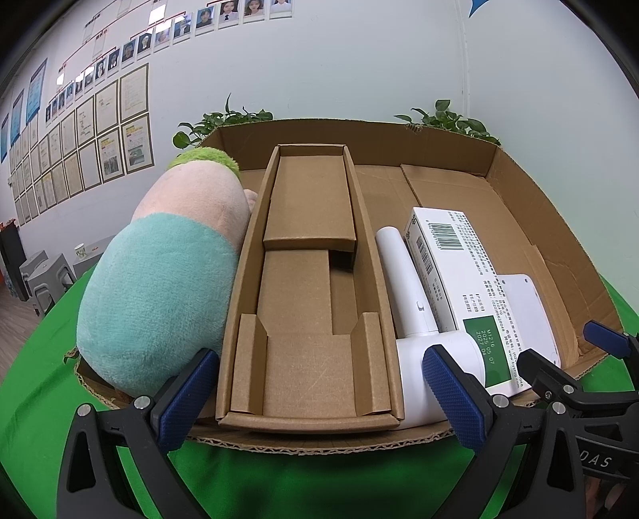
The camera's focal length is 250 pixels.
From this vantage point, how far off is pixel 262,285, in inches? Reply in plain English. The estimated depth of pixel 262,285 from the camera is 6.8 inches.
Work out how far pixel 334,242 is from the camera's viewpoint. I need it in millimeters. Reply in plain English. The camera is separated from pixel 334,242 by 188 millimeters.
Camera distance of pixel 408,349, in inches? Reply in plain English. From the viewpoint of this photo, pixel 408,349 is 5.0 inches away.
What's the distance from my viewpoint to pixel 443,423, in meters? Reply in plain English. Looking through the camera, pixel 443,423 is about 0.107 meters away.
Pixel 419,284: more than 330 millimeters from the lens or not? No
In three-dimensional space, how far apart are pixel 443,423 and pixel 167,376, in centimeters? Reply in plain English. Measured in 3D, the distance from pixel 443,423 to pixel 167,376 is 14.6 centimeters.
